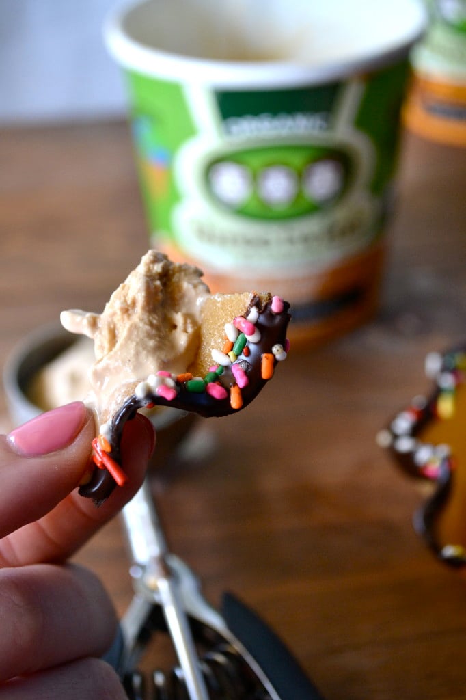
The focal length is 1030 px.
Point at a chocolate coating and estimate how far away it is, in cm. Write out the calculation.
Position in the image: (201, 400)
Edge pixels: (79, 490), (289, 320)
Size in pixels = sqrt((289 - 79)^2 + (490 - 320)^2) = 270 px
True size ≈ 4.4 cm
Distance = focal length * true size / size in pixels = 1030 * 4.4 / 270 = 16.8 cm
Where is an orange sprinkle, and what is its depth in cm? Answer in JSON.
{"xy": [108, 463], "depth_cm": 17.1}
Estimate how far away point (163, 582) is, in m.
0.221
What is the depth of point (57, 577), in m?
0.200
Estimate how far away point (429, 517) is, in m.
0.232
